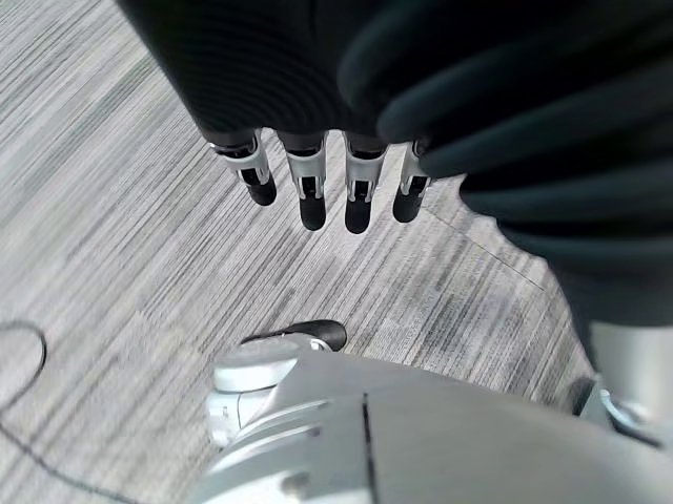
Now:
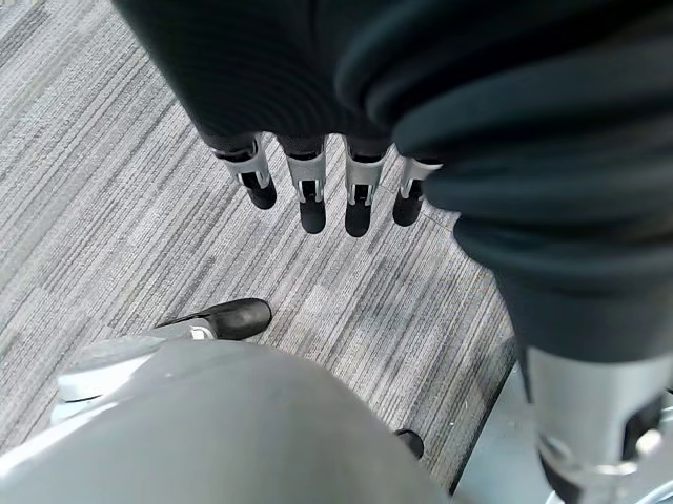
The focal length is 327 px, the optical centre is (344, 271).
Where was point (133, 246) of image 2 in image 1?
[223, 277]
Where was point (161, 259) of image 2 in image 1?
[247, 290]
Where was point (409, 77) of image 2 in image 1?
on the gripper
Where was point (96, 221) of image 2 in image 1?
[192, 253]
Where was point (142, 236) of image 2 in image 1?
[232, 268]
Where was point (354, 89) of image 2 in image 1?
on the gripper
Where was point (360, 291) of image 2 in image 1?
[429, 326]
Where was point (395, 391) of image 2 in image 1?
hidden
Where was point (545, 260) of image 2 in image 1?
on the gripper
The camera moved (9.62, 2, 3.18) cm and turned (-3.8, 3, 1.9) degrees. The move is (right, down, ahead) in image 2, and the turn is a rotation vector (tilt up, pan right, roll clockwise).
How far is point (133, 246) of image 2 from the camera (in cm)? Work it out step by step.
Same point in image 1: (223, 277)
Lens distortion: small
Without the rotation = (223, 277) rotated by (3.8, -3, -1.9) degrees = (203, 260)
Parallax in x = 203 − 133 = 70 px
Pixels from centre = 203 − 344 = -141 px
Depth = (focal length × move right − pixels from centre × move ahead) / parallax = (327 × 9.62 − (-141) × 3.18) / 70 = (3145.74 − (-448.38)) / 70 = 3594.12 / 70 = 51.3 cm
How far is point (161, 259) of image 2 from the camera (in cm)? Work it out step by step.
Same point in image 1: (247, 290)
Lens distortion: small
Without the rotation = (247, 290) rotated by (3.8, -3, -1.9) degrees = (229, 272)
Parallax in x = 229 − 161 = 68 px
Pixels from centre = 229 − 344 = -115 px
Depth = (focal length × move right − pixels from centre × move ahead) / parallax = (327 × 9.62 − (-115) × 3.18) / 68 = (3145.74 − (-365.7)) / 68 = 3511.44 / 68 = 51.6 cm
